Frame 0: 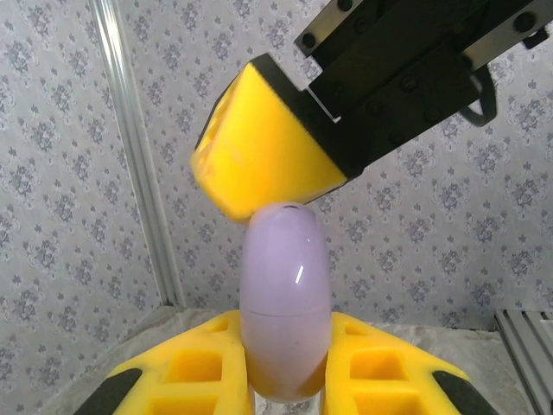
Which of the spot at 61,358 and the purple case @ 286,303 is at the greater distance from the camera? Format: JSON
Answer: {"result": "spot at 61,358"}
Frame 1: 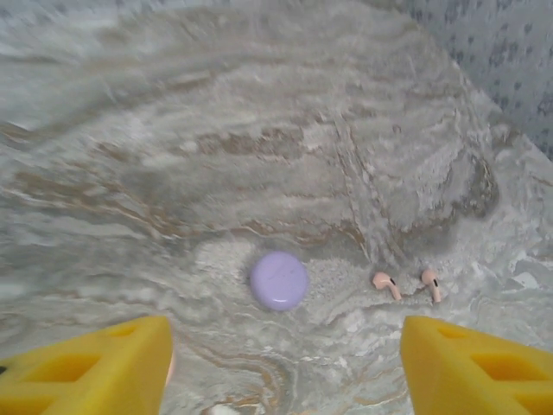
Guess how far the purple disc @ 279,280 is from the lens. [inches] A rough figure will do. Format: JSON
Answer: {"result_in": 11}
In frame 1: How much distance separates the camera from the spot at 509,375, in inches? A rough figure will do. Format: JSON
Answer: {"result_in": 3}
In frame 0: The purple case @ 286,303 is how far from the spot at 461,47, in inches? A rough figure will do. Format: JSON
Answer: {"result_in": 5}
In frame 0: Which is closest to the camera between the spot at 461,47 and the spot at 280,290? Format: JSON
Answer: {"result": "spot at 280,290"}
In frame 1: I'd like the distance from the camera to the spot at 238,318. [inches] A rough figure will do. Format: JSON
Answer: {"result_in": 11}
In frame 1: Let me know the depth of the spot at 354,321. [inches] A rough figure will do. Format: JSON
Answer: {"result_in": 12}
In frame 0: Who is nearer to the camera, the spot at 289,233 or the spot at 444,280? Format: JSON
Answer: {"result": "spot at 289,233"}
